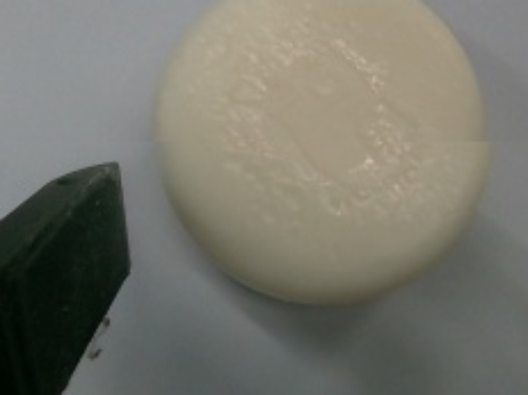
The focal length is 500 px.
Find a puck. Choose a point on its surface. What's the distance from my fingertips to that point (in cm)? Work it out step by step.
Where the fingertips would meet: at (340, 188), depth ≈ 11.2 cm
Puck: at (321, 131), depth ≈ 9.0 cm
Ahead = object depth − fingertip depth = 9.0 − 11.2 = -2.2 cm
Right of the fingertips ≈ -0.5 cm
Down from the fingertips ≈ -1.2 cm
Straight-line distance = √(ahead² + right² + down²) = √((-2.2)² + (-0.5)² + (-1.2)²) = 2.6 cm
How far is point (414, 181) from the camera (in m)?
0.088
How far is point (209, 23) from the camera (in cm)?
9.5
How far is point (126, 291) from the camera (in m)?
0.119
